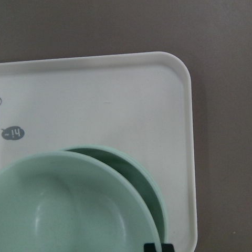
Prompt: Is the spot at pixel (x=54, y=146) farther from the camera than the held bowl near (x=58, y=210), or is it the other way around? Reply in plain English.
Response: The spot at pixel (x=54, y=146) is the more distant one.

Prompt: Which is further off, the spot at pixel (x=25, y=35) or the spot at pixel (x=119, y=179)? Reply in plain English.
Response: The spot at pixel (x=25, y=35) is farther.

Prompt: Looking at this photo, what's the depth of the spot at pixel (x=50, y=164) in cm? Reply in plain English.
Response: The depth is 19.9 cm.

Prompt: Estimate depth: the spot at pixel (x=25, y=54). In cm, please. Reply in plain English.
Response: It's roughly 28.9 cm from the lens.

